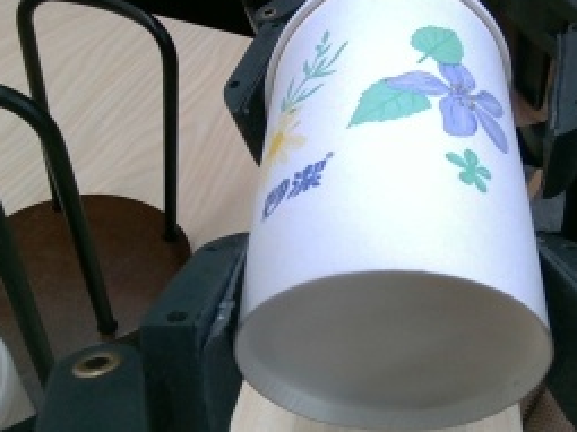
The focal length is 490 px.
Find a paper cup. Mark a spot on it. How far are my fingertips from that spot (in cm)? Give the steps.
Where the fingertips would meet: at (384, 266), depth ~ 11.2 cm
Paper cup: at (394, 333), depth ~ 7.1 cm
Forward = object depth - fingertip depth = 7.1 - 11.2 = -4.1 cm
Right of the fingertips ~ -0.2 cm
Down from the fingertips ~ 0.7 cm
Total distance = sqrt(forward**2 + right**2 + down**2) = sqrt((-4.1)**2 + (-0.2)**2 + 0.7**2) = 4.2 cm
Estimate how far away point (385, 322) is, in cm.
6.8
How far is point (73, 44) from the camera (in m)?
0.436
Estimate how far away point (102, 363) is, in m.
0.062
